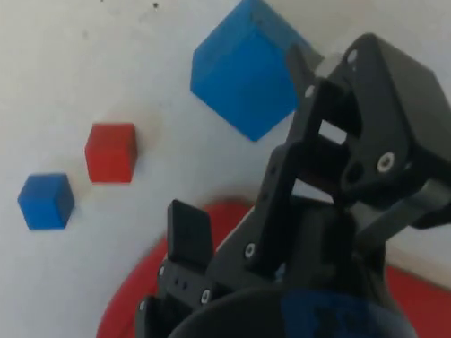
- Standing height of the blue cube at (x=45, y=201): 0.030m
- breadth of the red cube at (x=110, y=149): 0.035m
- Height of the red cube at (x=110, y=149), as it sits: 0.030m
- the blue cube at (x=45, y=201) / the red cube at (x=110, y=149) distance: 0.068m
